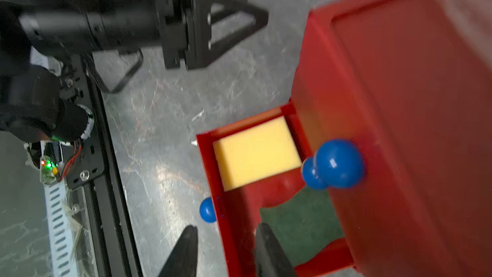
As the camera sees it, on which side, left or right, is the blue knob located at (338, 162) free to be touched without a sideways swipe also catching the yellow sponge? Right.
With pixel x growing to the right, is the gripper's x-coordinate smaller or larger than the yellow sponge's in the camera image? Smaller.
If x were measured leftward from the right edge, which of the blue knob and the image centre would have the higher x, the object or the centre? The centre.
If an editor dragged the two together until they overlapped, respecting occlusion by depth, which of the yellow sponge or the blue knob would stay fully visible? The blue knob.
